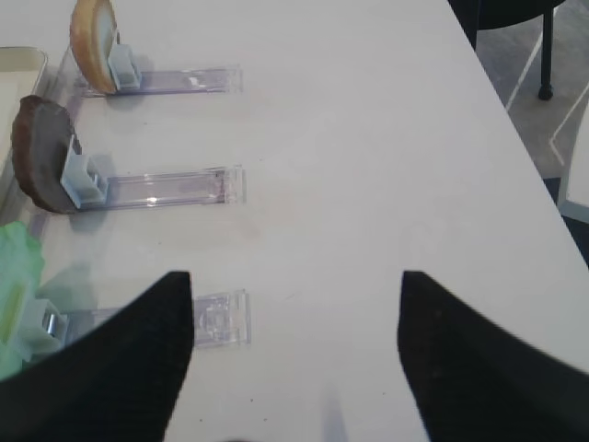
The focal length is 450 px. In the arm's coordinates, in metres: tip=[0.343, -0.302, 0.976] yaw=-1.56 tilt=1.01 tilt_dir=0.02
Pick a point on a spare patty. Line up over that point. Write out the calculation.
Spare patty: at (40, 157)
Where the gripper would land: (295, 437)
Offset right in the image ≈ -0.184 m
Offset up in the image ≈ 0.170 m
Image right, in the arm's axes = (cos(yaw), sin(yaw)) = (cos(-1.56), sin(-1.56)) = (0.011, -1.000)
Image up, in the arm's axes = (-sin(yaw), cos(yaw)) = (1.000, 0.011)
Move = offset right * image right + offset up * image up = -0.184 * (0.011, -1.000) + 0.170 * (1.000, 0.011) = (0.168, 0.186) m
Target = tip + move = (0.343, -0.302) + (0.168, 0.186) = (0.511, -0.116) m
Length of the move = sqrt(0.168^2 + 0.186^2) = 0.251 m
Lined up to begin with (within 0.02 m)? 0.251 >= 0.02, so no
